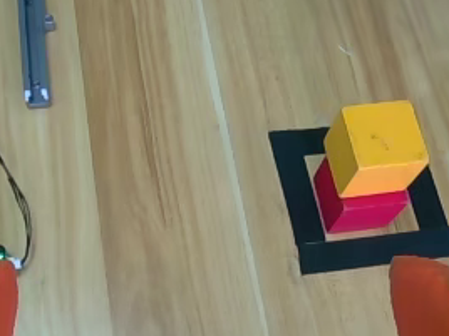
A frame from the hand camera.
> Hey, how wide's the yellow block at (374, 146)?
52 millimetres
